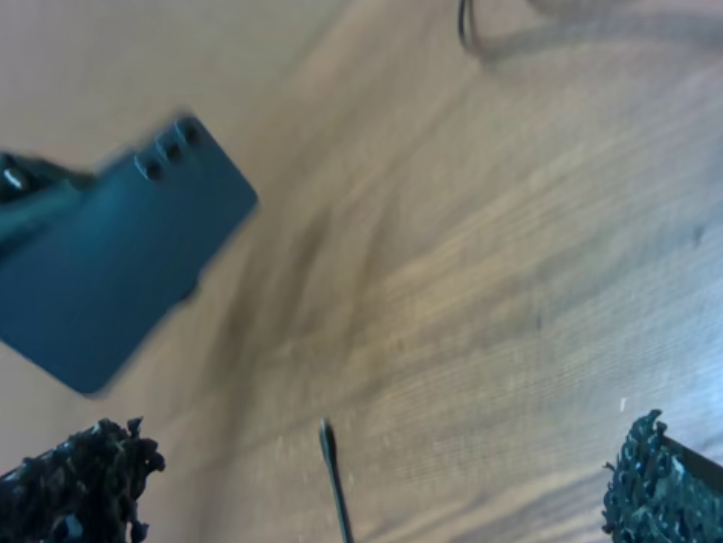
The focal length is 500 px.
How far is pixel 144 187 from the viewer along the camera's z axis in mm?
272

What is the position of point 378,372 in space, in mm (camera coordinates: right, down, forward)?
(13, 73, 359)

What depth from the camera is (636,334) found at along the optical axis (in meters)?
0.23

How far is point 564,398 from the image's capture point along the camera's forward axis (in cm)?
24.9

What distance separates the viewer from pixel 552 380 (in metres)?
0.26

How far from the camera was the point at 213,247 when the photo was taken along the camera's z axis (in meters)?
0.30

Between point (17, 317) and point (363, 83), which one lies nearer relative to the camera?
point (17, 317)

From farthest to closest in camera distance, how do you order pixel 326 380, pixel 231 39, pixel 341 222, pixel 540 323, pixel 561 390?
pixel 231 39
pixel 341 222
pixel 326 380
pixel 540 323
pixel 561 390

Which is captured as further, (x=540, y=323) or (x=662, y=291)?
(x=540, y=323)

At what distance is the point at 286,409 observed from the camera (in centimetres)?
43.0

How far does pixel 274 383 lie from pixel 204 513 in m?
0.15

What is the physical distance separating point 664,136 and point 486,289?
0.13m

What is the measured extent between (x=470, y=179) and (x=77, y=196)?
238 millimetres

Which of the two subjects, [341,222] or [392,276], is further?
[341,222]

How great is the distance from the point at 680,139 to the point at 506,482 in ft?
0.65

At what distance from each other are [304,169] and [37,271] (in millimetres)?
333

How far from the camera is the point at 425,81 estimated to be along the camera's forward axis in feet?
1.36

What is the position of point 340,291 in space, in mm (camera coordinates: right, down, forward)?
(-18, 17, 421)

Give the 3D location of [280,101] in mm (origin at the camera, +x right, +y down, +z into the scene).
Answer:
(-103, -217, 638)

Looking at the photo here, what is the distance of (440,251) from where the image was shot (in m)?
0.34

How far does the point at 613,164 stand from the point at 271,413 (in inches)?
13.38

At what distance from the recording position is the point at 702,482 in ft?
0.23

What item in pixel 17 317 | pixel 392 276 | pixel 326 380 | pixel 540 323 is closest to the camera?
pixel 17 317
